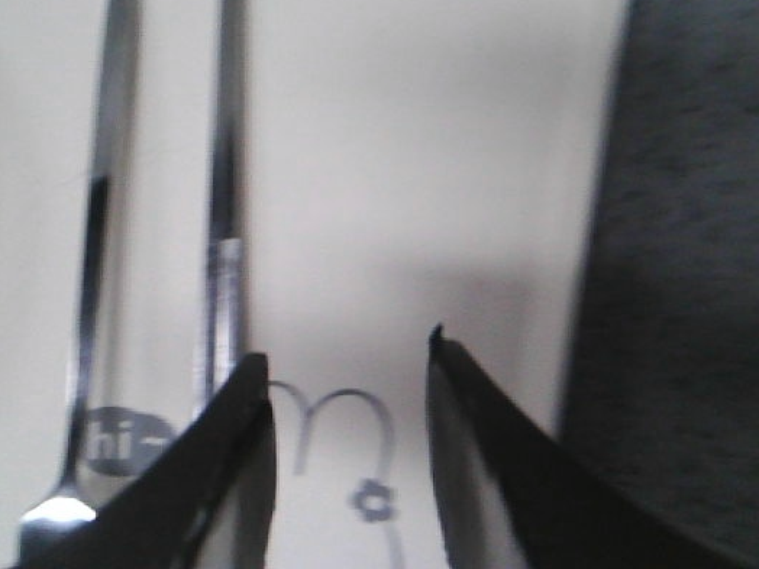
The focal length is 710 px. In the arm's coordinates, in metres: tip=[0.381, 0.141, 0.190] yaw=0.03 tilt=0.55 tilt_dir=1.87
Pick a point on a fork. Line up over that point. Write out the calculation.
Fork: pixel (64, 510)
Spot straight below the gripper: (401, 372)
Error right in the image ≈ -0.094 m
Error up in the image ≈ -0.036 m
Image right, in the arm's axes = (cos(yaw), sin(yaw)) = (cos(0.03), sin(0.03)) = (1.000, 0.030)
Image up, in the arm's axes = (-sin(yaw), cos(yaw)) = (-0.030, 1.000)
Move = error right × image right + error up × image up = -0.094 × (1.000, 0.030) + (-0.036) × (-0.030, 1.000) = (-0.093, -0.039) m
New position = tip + move = (0.381, 0.141) + (-0.093, -0.039) = (0.288, 0.102) m
Distance to move = √((-0.093)² + (-0.039)²) = 0.101 m
Lined up before moving (within 0.02 m)? 0.101 ≥ 0.02, so no
